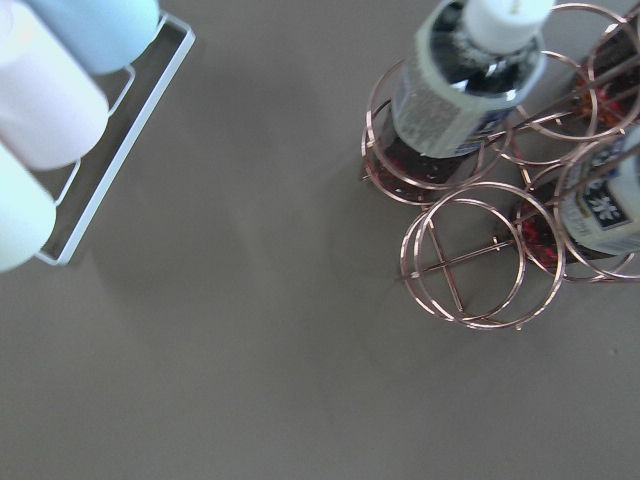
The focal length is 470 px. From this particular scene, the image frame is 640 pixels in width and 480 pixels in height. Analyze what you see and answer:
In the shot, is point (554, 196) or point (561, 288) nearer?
point (554, 196)

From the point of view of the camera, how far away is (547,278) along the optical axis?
0.370m

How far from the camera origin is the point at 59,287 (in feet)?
1.244

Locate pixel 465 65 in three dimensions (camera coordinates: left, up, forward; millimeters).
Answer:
(-68, 83, 217)

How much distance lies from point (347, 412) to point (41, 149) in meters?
0.282

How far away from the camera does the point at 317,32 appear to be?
1.268ft

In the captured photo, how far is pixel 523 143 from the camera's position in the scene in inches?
14.84

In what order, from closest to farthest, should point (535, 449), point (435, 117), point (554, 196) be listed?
point (435, 117)
point (554, 196)
point (535, 449)

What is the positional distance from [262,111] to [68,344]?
247mm

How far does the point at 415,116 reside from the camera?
0.833 ft

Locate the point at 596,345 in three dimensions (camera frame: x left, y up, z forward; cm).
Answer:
(-21.8, -8.1, 36.6)

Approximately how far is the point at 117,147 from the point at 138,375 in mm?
186

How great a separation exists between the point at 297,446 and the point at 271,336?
0.088 metres

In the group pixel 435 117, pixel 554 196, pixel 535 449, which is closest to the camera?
pixel 435 117

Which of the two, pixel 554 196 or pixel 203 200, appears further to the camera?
pixel 203 200

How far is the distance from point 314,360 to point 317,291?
0.055 m

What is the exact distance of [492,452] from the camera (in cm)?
36.3

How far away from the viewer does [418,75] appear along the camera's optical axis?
0.758 ft

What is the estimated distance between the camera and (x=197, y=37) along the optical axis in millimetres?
387

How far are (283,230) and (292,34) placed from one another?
0.537ft

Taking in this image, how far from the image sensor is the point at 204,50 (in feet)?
1.269

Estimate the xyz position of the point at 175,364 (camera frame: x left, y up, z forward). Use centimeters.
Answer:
(11.6, -9.8, 37.3)

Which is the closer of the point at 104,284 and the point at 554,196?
the point at 554,196
